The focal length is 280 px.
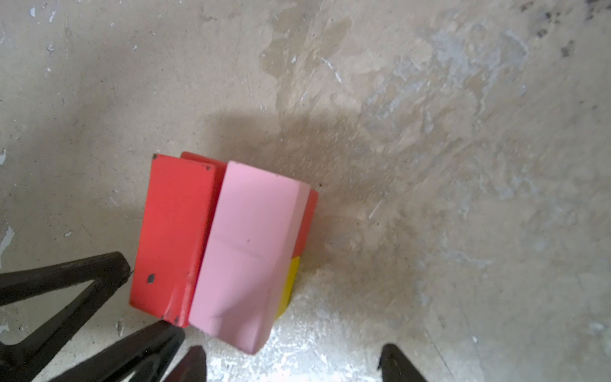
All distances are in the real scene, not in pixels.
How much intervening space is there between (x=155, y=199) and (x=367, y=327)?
107 mm

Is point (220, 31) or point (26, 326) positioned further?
point (26, 326)

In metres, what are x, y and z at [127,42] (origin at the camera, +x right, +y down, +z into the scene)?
(-0.115, -0.089, 0.177)

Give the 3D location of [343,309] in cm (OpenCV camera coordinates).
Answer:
(1.8, 5.3, 13.1)

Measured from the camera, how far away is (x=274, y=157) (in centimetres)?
14.5

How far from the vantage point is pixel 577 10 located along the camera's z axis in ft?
0.390

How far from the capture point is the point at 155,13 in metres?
0.173

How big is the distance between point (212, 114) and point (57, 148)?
124 millimetres

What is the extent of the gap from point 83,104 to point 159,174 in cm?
12.8

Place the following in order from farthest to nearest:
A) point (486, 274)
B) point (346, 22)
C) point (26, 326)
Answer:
1. point (26, 326)
2. point (346, 22)
3. point (486, 274)

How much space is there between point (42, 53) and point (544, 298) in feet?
1.073

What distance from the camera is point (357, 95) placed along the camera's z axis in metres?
0.137

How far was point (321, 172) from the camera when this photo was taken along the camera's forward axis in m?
0.139

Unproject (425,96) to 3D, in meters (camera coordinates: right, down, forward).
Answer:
(0.054, -0.039, 0.130)

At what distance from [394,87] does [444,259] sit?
0.249ft

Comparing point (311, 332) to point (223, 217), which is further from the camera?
point (311, 332)

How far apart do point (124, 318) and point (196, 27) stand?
16.9 centimetres

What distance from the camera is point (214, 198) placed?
104mm

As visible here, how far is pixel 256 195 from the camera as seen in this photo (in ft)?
0.320

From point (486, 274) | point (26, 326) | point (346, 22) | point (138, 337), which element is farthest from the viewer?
point (26, 326)

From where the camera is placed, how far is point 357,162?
135 mm

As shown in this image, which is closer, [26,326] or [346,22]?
[346,22]

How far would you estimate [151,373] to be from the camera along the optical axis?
0.330ft
